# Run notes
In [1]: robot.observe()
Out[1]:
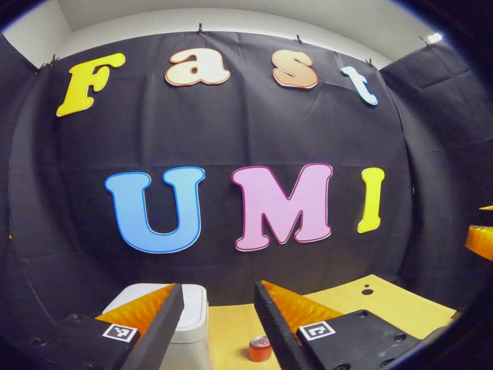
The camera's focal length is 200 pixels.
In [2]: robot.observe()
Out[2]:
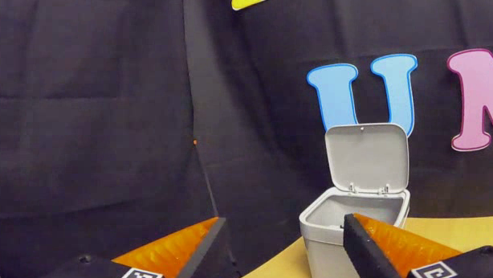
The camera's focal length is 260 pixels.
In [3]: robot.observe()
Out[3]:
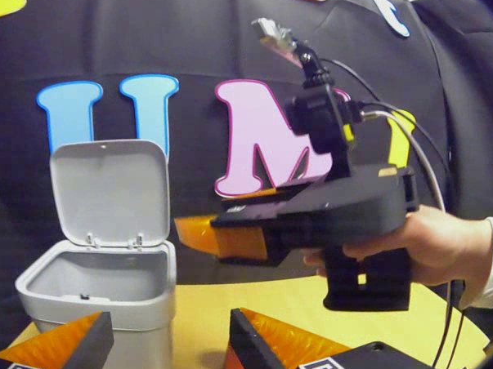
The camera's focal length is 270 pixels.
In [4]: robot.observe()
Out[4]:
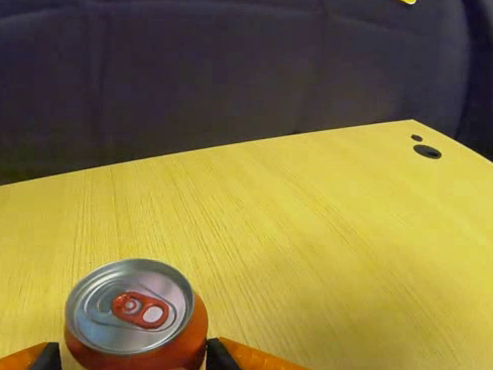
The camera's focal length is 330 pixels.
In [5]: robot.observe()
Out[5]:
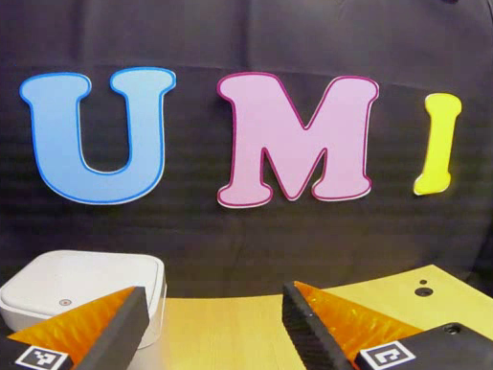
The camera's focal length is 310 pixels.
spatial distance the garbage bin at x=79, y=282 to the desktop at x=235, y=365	15 in
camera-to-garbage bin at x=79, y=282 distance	14 in
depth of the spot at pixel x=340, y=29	23 in
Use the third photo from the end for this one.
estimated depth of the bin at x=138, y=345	10 in
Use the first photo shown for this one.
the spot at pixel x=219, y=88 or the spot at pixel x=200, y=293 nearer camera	the spot at pixel x=200, y=293
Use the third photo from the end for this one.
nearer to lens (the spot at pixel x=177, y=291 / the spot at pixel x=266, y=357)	the spot at pixel x=266, y=357
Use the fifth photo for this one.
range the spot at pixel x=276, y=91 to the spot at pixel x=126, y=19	14 in
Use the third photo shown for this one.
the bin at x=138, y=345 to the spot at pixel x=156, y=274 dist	8 in
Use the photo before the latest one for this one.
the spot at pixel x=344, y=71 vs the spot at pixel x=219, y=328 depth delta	11 in
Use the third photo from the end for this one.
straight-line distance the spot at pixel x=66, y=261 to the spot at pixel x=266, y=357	17 in
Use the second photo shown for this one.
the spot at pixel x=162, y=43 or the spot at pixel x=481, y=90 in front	the spot at pixel x=481, y=90
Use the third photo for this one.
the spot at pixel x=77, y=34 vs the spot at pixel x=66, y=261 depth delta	3 in
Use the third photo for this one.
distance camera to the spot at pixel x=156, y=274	17 in
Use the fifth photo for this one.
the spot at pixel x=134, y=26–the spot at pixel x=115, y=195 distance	16 in
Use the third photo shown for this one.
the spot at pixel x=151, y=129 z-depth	21 in
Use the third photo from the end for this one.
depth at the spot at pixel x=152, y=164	15 in
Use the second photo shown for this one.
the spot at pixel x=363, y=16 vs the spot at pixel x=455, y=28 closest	the spot at pixel x=455, y=28
